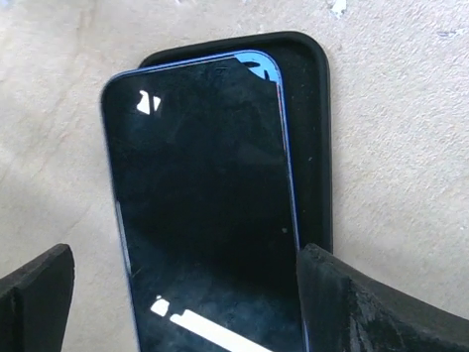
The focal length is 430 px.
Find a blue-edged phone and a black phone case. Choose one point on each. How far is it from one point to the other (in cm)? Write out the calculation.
Blue-edged phone: at (195, 122), depth: about 15.9 cm
Black phone case: at (292, 48), depth: about 14.9 cm
Difference across the image: about 4.1 cm
Depth difference = 15.9 - 14.9 = 1.0 cm
Total distance = sqrt(difference across the image^2 + depth difference^2) = sqrt(4.1^2 + 1.0^2) = 4.2 cm
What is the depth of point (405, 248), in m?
0.157
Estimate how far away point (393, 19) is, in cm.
14.1
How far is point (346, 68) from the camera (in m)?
0.150
